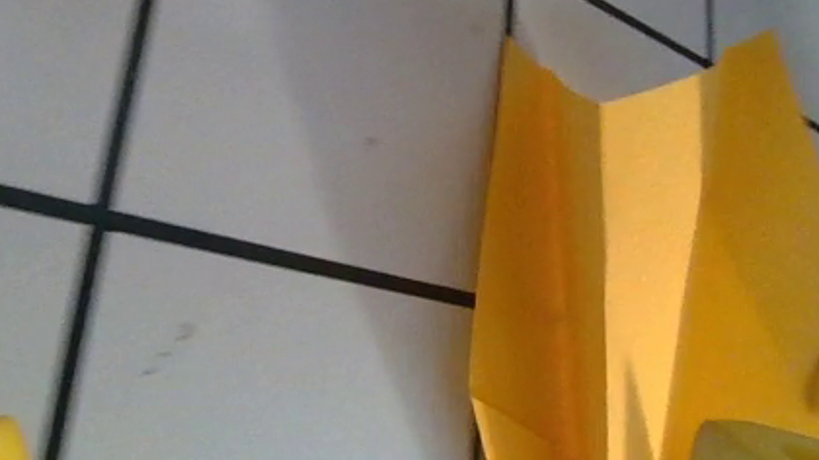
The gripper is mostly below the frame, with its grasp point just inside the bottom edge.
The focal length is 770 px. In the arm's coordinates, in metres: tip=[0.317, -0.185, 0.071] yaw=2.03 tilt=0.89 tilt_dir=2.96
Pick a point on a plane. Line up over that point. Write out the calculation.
Plane: pixel (642, 291)
Going straight down, the gripper lands at: (157, 417)
Gap right in the image ≈ 0.120 m
Gap up in the image ≈ 0.026 m
Image right, in the arm's axes = (cos(yaw), sin(yaw)) = (cos(2.03), sin(2.03)) = (-0.443, 0.896)
Image up, in the arm's axes = (-sin(yaw), cos(yaw)) = (-0.896, -0.443)
Move = gap right × image right + gap up × image up = 0.120 × (-0.443, 0.896) + 0.026 × (-0.896, -0.443) = (-0.076, 0.096) m
New position = tip + move = (0.317, -0.185) + (-0.076, 0.096) = (0.241, -0.089) m
Distance to move = √((-0.076)² + 0.096²) = 0.122 m
Lined up already (within 0.02 m)? 0.122 ≥ 0.02, so no
